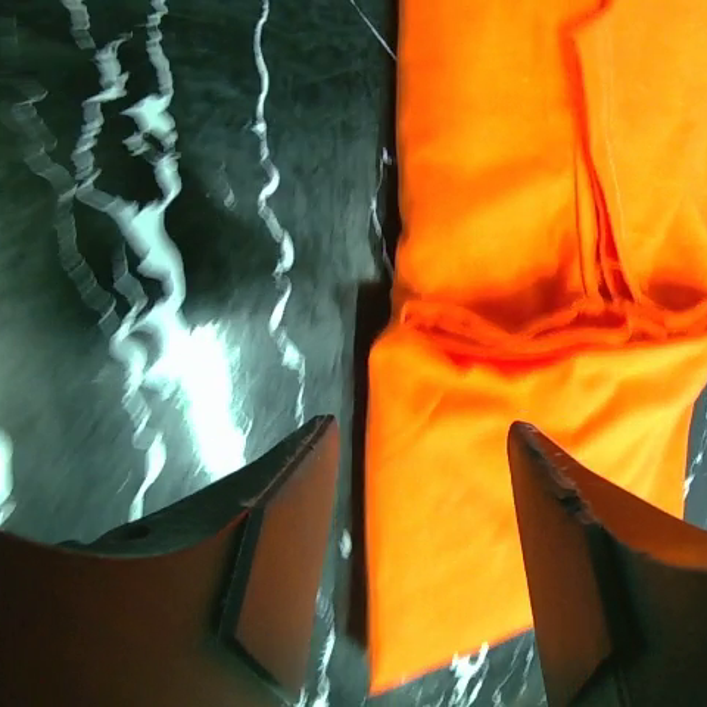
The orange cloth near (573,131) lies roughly 0.131 m from the fingertips.
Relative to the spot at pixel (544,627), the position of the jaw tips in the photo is higher.
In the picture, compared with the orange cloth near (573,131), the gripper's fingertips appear lower.
